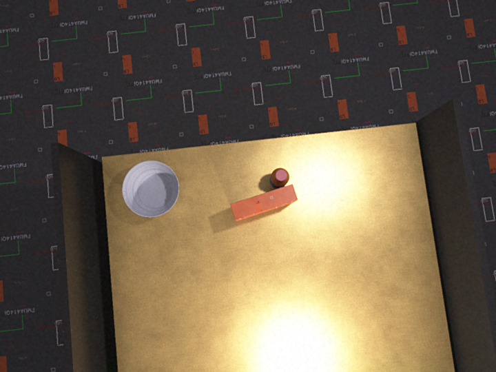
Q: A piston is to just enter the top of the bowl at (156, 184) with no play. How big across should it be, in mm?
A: 157 millimeters
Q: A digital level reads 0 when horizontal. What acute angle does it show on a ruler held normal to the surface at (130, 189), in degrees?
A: 23 degrees
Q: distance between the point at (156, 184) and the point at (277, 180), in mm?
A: 366 millimeters
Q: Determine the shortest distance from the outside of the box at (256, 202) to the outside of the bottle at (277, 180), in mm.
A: 6 millimeters
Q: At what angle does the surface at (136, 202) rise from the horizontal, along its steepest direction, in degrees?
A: 65 degrees
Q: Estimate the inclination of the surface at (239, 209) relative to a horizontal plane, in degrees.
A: 0 degrees
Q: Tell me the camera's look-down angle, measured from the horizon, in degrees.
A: 84 degrees
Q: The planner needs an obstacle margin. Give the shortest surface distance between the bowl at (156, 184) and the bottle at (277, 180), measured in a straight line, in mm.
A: 258 millimeters
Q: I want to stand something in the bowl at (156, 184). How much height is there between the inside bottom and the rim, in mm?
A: 71 millimeters
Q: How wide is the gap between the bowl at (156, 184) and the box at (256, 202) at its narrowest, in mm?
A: 150 millimeters
